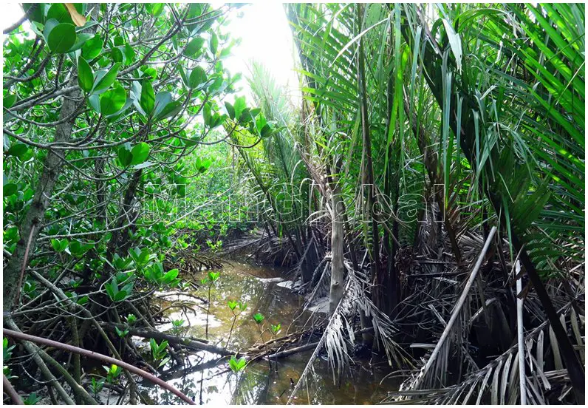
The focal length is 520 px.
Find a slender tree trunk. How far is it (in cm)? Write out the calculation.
Position in the image: (42, 192)
Opposite edges: (4, 310), (97, 8)
Size in the image = sqrt((97 - 4)^2 + (310 - 8)^2) = 316 px
True size: about 163.6 cm
Distance from the camera = focal length * true size / size in the image = 520 * 163.6 / 316 = 269.2 cm
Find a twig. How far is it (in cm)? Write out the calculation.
Position in the image: (98, 357)
Opposite edges: (2, 329), (194, 403)
Size in the image = sqrt((194 - 2)^2 + (403 - 329)^2) = 206 px
True size: about 83.6 cm
Distance from the camera = focal length * true size / size in the image = 520 * 83.6 / 206 = 211.0 cm
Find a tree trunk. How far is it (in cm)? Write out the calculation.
Position in the image: (370, 179)
Opposite edges: (357, 6), (379, 307)
Size in the image = sqrt((379 - 357)^2 + (307 - 6)^2) = 302 px
True size: about 242.2 cm
Distance from the camera = focal length * true size / size in the image = 520 * 242.2 / 302 = 417.0 cm
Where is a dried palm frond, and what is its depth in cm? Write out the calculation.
Position in the image: (504, 376)
Opposite edges: (383, 401), (582, 323)
Size in the image = sqrt((582 - 383)^2 + (401 - 323)^2) = 214 px
True size: about 131.2 cm
Distance from the camera = focal length * true size / size in the image = 520 * 131.2 / 214 = 318.8 cm
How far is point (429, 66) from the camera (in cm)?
274.7
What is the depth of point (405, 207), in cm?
462.1
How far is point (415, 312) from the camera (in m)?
4.852
